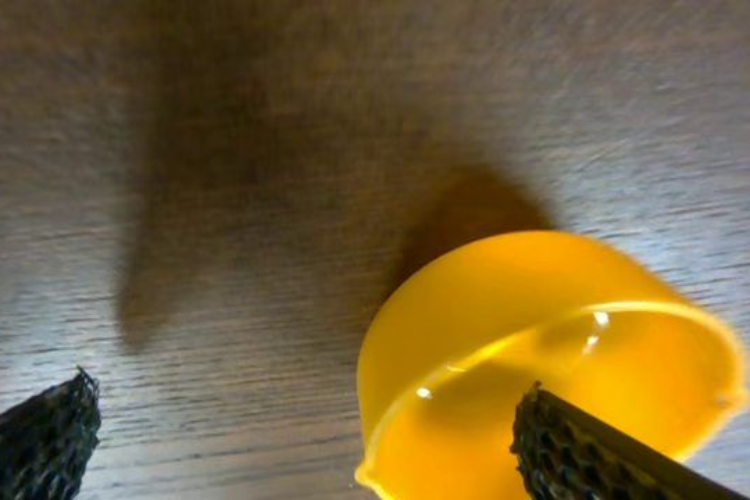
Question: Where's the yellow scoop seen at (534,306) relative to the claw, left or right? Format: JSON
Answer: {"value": "right"}

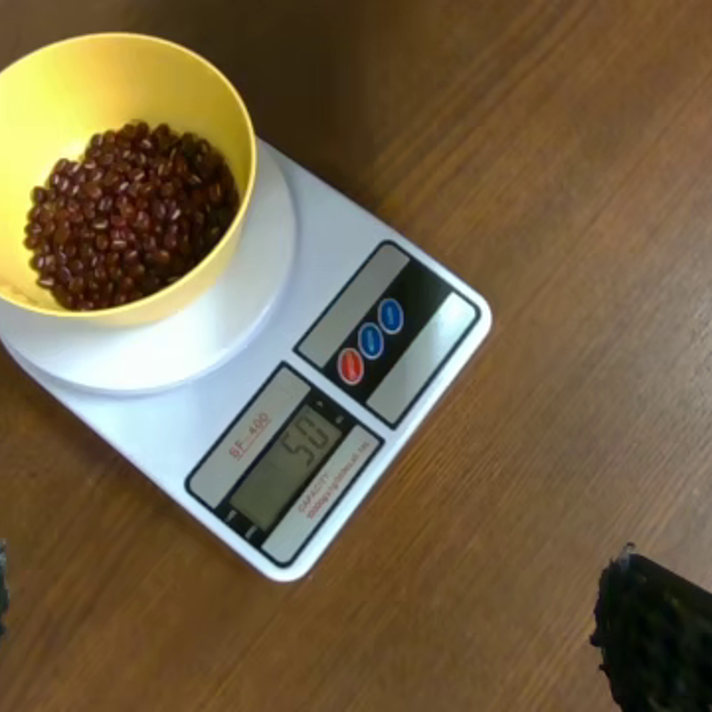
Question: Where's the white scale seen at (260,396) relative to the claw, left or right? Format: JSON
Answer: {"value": "left"}

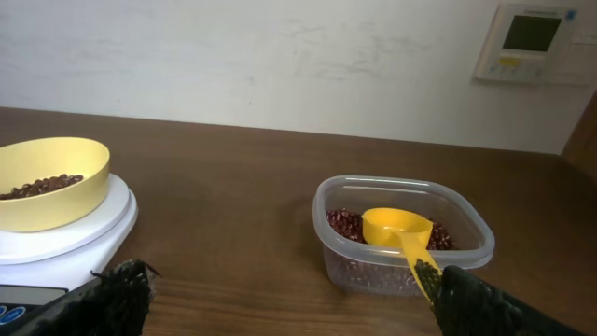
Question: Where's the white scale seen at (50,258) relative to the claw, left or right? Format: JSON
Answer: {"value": "left"}

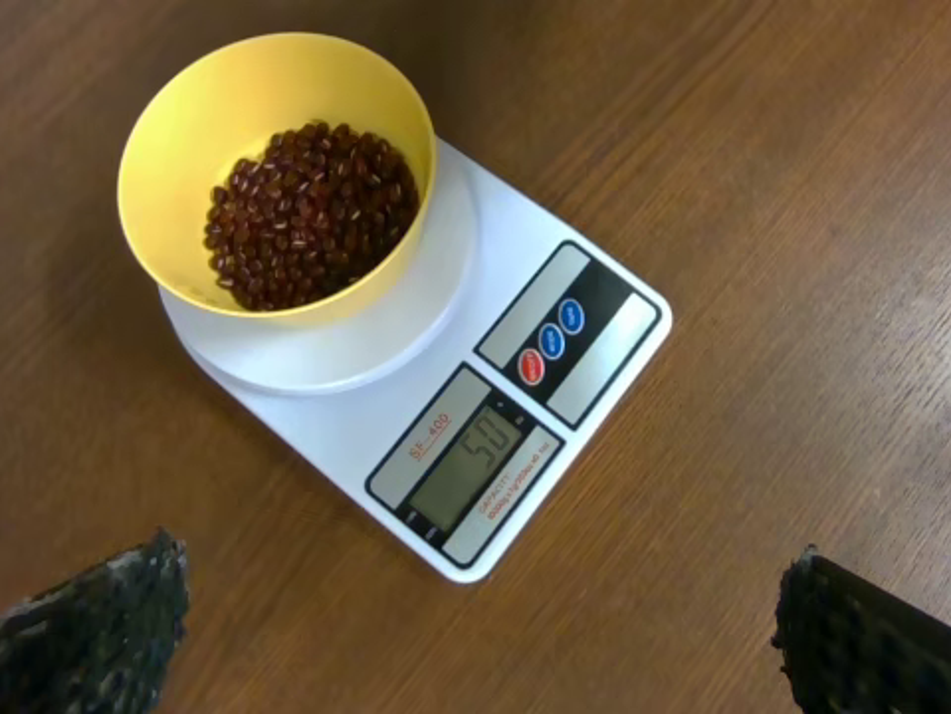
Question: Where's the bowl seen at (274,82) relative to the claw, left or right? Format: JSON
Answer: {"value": "left"}

